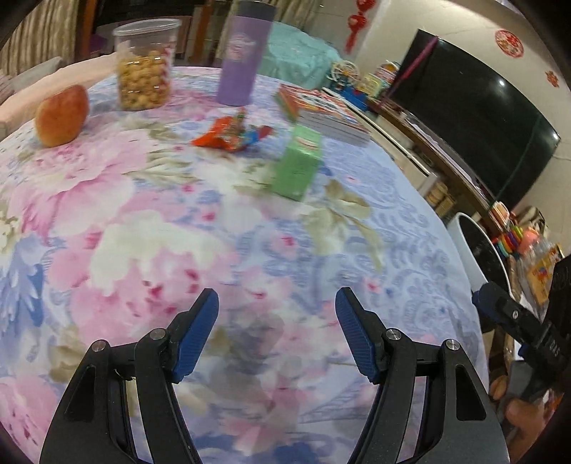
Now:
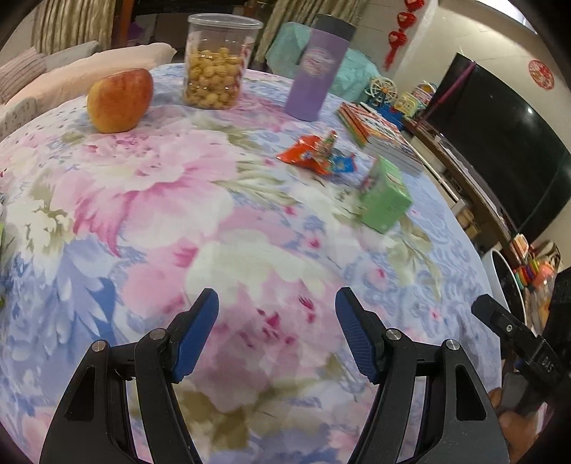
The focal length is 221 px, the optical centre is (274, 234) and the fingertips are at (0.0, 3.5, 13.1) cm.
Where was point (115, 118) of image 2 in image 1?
[56, 133]
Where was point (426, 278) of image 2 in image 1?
[360, 245]
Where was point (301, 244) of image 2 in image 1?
[195, 218]
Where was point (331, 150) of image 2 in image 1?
[242, 126]
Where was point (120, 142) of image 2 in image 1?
[60, 153]
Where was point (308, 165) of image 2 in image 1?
[219, 144]
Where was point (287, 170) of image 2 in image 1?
[196, 152]
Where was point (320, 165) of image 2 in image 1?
[228, 142]
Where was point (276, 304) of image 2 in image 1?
[163, 276]
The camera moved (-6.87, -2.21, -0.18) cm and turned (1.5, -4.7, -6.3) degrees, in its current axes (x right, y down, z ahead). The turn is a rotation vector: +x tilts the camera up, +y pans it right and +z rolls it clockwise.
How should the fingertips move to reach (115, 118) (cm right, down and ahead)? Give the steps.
Same point in image 1: (56, 133)
Lens distortion: too large to triangulate
Depth by eye ≈ 17.4 cm
Right of the camera ≈ -17.9 cm
Down from the camera ≈ -13.1 cm
From the fingertips = (right, down, depth) − fingertips = (-17.9, -13.1, 17.4) − (0.0, 3.5, 13.1) = (-17.9, -16.6, 4.3) cm
Is that point where the fingertips would close? no
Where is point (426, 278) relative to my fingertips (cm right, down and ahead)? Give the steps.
Same point in image 1: (360, 245)
Lens distortion: too large to triangulate
Depth by eye ≈ 19.3 cm
Right of the camera ≈ 16.3 cm
Down from the camera ≈ 4.7 cm
From the fingertips = (right, down, depth) − fingertips = (16.3, 4.7, 19.3) − (0.0, 3.5, 13.1) = (16.3, 1.2, 6.2) cm
Is that point where the fingertips would close? no
